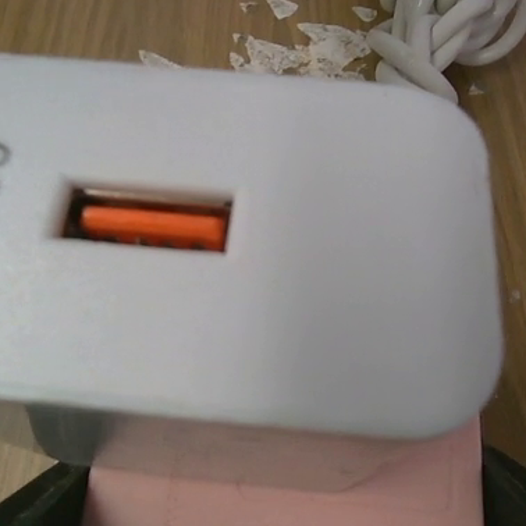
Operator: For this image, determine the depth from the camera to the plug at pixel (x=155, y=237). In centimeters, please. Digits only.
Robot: 4.1
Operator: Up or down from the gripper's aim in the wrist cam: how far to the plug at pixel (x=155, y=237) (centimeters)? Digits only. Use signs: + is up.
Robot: +5.7
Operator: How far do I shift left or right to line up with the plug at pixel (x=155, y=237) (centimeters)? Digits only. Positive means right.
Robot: -1.0
